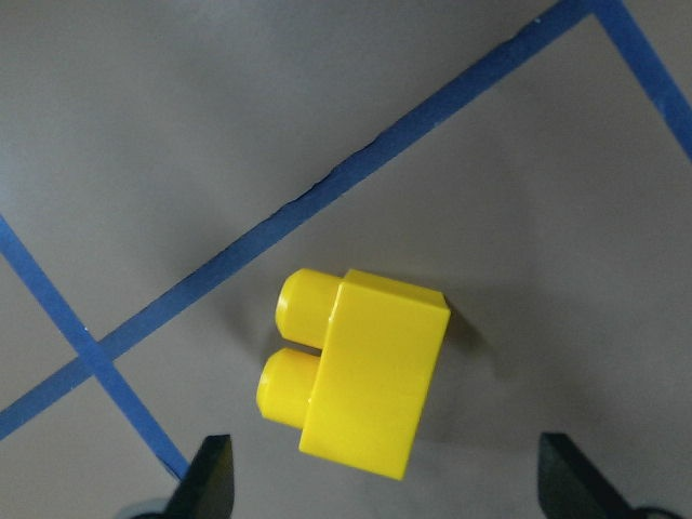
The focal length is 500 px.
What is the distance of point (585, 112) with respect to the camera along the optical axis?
17.6 centimetres

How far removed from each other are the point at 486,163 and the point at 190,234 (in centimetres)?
11.5

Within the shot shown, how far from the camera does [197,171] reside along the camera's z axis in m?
0.19

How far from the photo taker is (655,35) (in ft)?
0.56

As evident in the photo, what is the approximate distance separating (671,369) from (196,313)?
0.602ft

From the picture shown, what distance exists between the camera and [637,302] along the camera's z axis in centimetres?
18.4

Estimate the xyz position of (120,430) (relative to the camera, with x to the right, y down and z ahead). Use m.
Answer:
(-0.095, 0.071, 0.209)

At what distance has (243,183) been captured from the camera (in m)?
0.19

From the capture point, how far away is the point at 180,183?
194 millimetres

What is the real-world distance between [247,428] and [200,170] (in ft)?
0.35

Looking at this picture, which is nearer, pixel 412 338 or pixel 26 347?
pixel 412 338

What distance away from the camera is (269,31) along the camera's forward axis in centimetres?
18.3

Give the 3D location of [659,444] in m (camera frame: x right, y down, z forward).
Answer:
(0.119, 0.070, 0.191)

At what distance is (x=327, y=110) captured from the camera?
0.18m

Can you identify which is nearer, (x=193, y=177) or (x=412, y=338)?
(x=412, y=338)

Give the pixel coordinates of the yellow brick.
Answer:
[362,372]

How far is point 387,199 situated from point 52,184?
13.2 cm

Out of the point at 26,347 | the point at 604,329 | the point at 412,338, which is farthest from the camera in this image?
the point at 26,347
